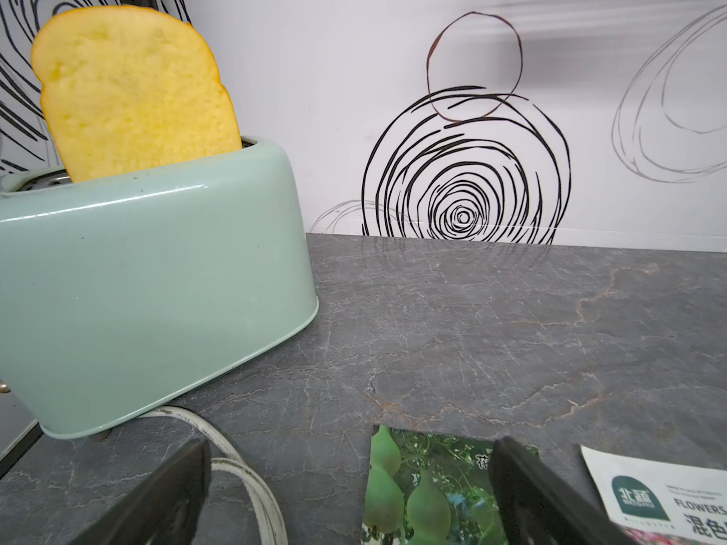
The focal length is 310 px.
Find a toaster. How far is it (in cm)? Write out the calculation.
Position in the image: (113, 286)
Endpoints: (95, 179), (140, 414)
Apparent size = sqrt((140 - 95)^2 + (414 - 179)^2) = 239 px
Actual size: about 15.5 cm
Depth = focal length * actual size / apparent size = 310 * 15.5 / 239 = 20.1 cm
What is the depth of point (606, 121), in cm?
41.0
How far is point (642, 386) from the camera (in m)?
0.258
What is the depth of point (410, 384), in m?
0.264
